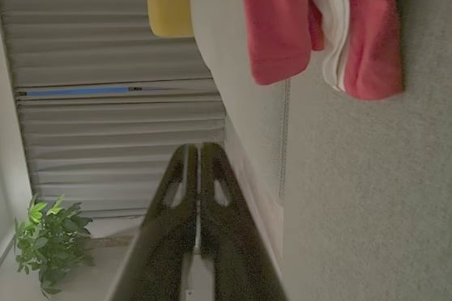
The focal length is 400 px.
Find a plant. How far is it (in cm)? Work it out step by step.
Location: (49, 242)
Edges: (51, 205), (55, 294)
Apparent size = √((55 − 51)² + (294 − 205)²) = 89 px
Physical size ≈ 75.5 cm
Distance from the camera = focal length × physical size ÷ apparent size = 400 × 75.5 ÷ 89 = 339.3 cm
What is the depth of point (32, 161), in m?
4.091
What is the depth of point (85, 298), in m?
3.273
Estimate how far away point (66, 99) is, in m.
3.873
